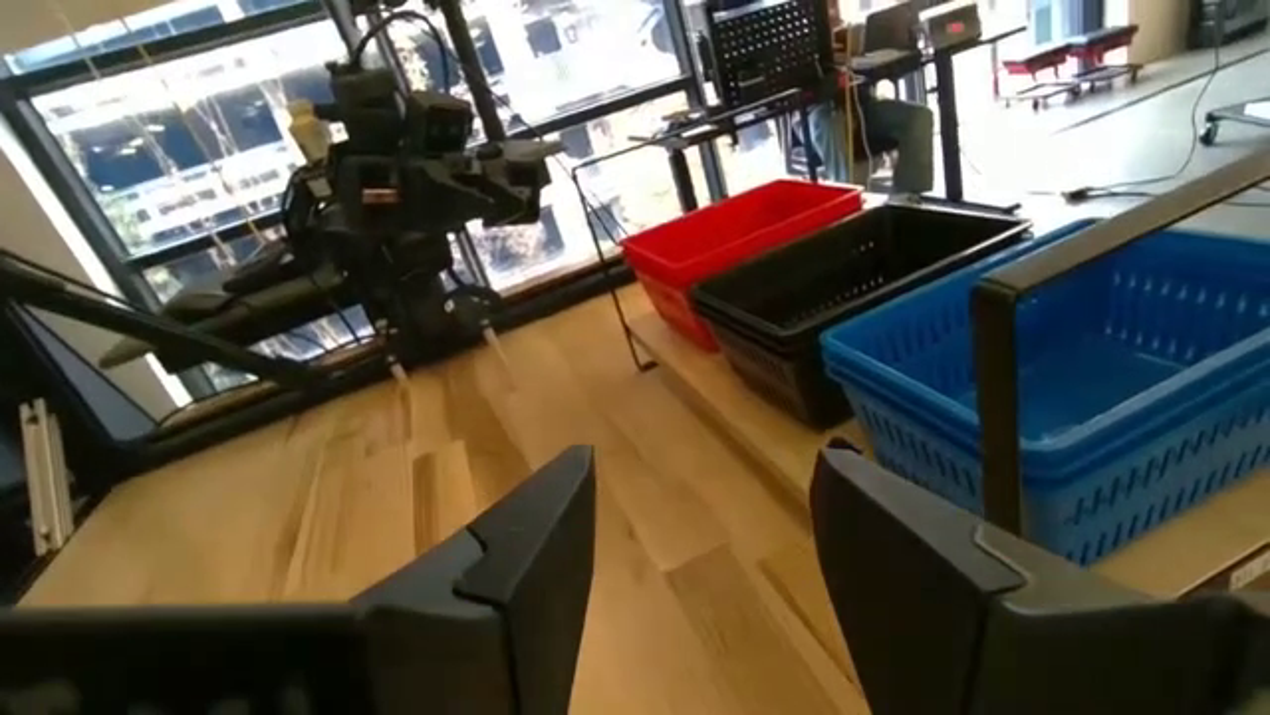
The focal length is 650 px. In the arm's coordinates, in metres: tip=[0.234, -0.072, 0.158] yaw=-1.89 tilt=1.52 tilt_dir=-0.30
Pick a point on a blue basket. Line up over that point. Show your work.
Blue basket: at (1143, 328)
Going straight down, the gripper lands: below the image
Gap right in the image ≈ 0.208 m
Gap up in the image ≈ 0.198 m
Image right, in the arm's axes = (cos(yaw), sin(yaw)) = (cos(-1.89), sin(-1.89)) = (-0.314, -0.949)
Image up, in the arm's axes = (-sin(yaw), cos(yaw)) = (0.949, -0.314)
Move = gap right * image right + gap up * image up = 0.208 * (-0.314, -0.949) + 0.198 * (0.949, -0.314) = (0.123, -0.260) m
Goal = tip + move = (0.234, -0.072) + (0.123, -0.260) = (0.357, -0.332) m
Length of the move = sqrt(0.123^2 + (-0.260)^2) = 0.288 m
Lined up before the move (within 0.02 m)? 0.288 >= 0.02, so no
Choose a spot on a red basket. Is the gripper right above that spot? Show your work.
Red basket: at (711, 227)
Going straight down, the gripper lands: below the image
Gap right in the image ≈ 0.026 m
Gap up in the image ≈ 0.440 m
Image right, in the arm's axes = (cos(yaw), sin(yaw)) = (cos(-1.89), sin(-1.89)) = (-0.314, -0.949)
Image up, in the arm's axes = (-sin(yaw), cos(yaw)) = (0.949, -0.314)
Move = gap right * image right + gap up * image up = 0.026 * (-0.314, -0.949) + 0.440 * (0.949, -0.314) = (0.409, -0.163) m
Goal = tip + move = (0.234, -0.072) + (0.409, -0.163) = (0.643, -0.235) m
Length of the move = sqrt(0.409^2 + (-0.163)^2) = 0.440 m
Lined up (within 0.02 m)? 0.440 >= 0.02, so no
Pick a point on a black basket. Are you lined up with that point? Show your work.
Black basket: at (866, 269)
Going straight down, the gripper lands: below the image
Gap right in the image ≈ 0.115 m
Gap up in the image ≈ 0.328 m
Image right, in the arm's axes = (cos(yaw), sin(yaw)) = (cos(-1.89), sin(-1.89)) = (-0.314, -0.949)
Image up, in the arm's axes = (-sin(yaw), cos(yaw)) = (0.949, -0.314)
Move = gap right * image right + gap up * image up = 0.115 * (-0.314, -0.949) + 0.328 * (0.949, -0.314) = (0.275, -0.212) m
Goal = tip + move = (0.234, -0.072) + (0.275, -0.212) = (0.509, -0.284) m
Length of the move = sqrt(0.275^2 + (-0.212)^2) = 0.347 m
Lined up (within 0.02 m)? 0.347 >= 0.02, so no
